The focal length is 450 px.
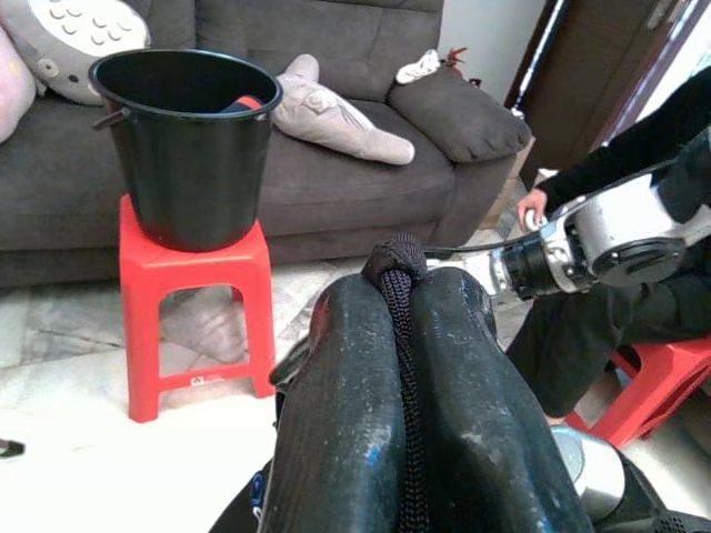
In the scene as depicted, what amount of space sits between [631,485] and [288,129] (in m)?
0.991

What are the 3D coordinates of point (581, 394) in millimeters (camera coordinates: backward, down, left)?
(-831, 239, -425)

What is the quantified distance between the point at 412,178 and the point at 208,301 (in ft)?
2.148

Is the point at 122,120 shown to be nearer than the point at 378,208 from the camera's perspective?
Yes

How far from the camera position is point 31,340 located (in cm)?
101.8

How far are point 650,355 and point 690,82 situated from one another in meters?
0.537

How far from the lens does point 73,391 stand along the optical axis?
0.954 metres

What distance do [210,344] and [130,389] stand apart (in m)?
0.250

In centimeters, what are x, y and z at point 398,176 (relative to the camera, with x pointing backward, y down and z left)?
(-118.2, -24.3, -11.2)

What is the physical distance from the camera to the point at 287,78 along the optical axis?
114.8cm

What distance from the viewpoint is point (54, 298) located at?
1115mm

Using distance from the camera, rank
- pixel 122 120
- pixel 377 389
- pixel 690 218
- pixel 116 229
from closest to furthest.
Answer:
pixel 377 389
pixel 690 218
pixel 122 120
pixel 116 229

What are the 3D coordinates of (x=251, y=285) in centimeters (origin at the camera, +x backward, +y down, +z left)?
(-88.2, 3.6, 20.6)

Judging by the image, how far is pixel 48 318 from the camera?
1.071m

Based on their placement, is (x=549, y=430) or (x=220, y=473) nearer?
(x=549, y=430)

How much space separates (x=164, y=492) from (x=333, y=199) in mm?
733

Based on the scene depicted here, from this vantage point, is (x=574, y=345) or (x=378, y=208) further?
(x=378, y=208)

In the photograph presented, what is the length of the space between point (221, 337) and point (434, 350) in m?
1.160

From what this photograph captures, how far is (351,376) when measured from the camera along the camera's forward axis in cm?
6.1

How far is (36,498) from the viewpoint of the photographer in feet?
2.639

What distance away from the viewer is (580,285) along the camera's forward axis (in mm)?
350

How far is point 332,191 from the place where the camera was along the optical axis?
43.81 inches

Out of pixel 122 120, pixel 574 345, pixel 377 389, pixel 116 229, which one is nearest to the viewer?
pixel 377 389
